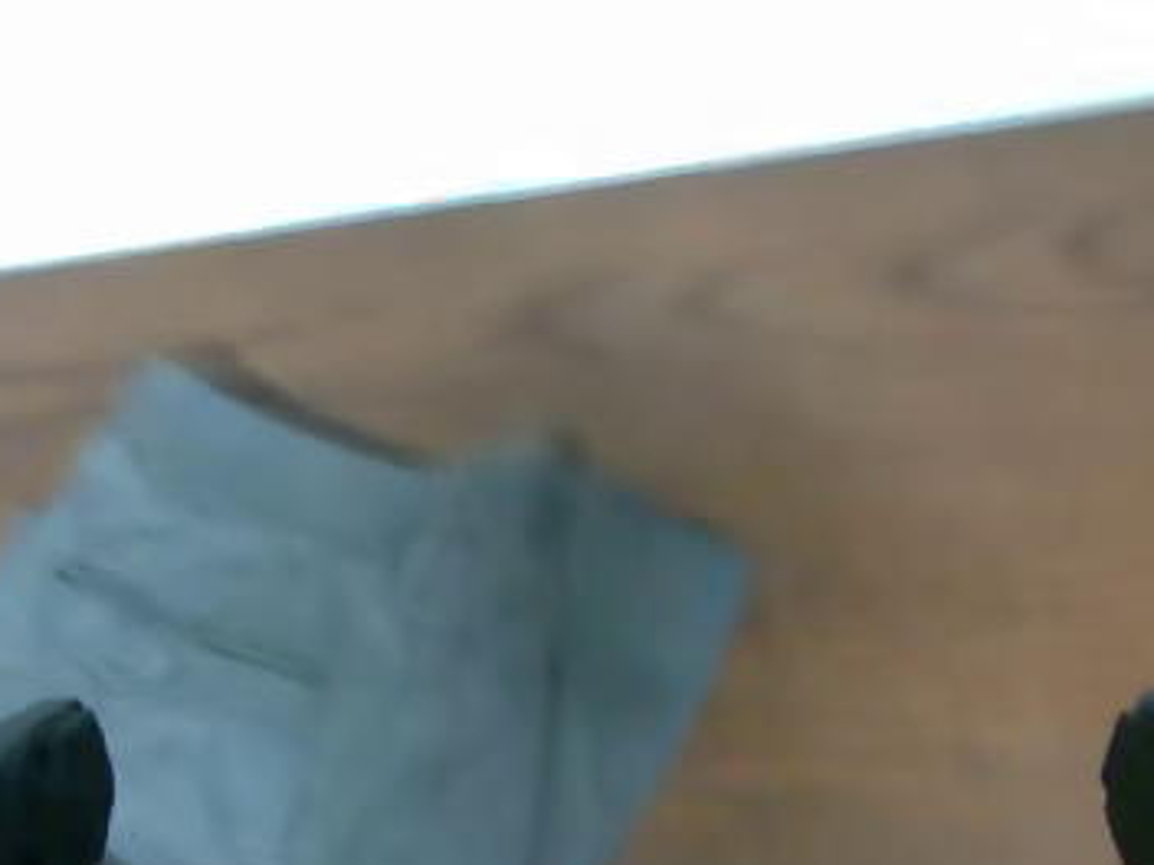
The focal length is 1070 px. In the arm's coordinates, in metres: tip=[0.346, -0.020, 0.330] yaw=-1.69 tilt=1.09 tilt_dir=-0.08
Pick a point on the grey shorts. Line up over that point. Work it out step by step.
Grey shorts: pixel (345, 702)
Spot straight below the gripper: below the picture
Offset right in the picture ≈ -0.112 m
Offset up in the picture ≈ 0.097 m
Picture right, in the arm's axes = (cos(yaw), sin(yaw)) = (cos(-1.69), sin(-1.69)) = (-0.119, -0.993)
Picture up, in the arm's axes = (-sin(yaw), cos(yaw)) = (0.993, -0.119)
Move = offset right · picture right + offset up · picture up = -0.112 · (-0.119, -0.993) + 0.097 · (0.993, -0.119) = (0.110, 0.100) m
Goal = tip + move = (0.346, -0.020) + (0.110, 0.100) = (0.456, 0.080) m
Distance to move = √(0.110² + 0.100²) = 0.149 m
Lined up already (within 0.02 m)? 0.149 ≥ 0.02, so no
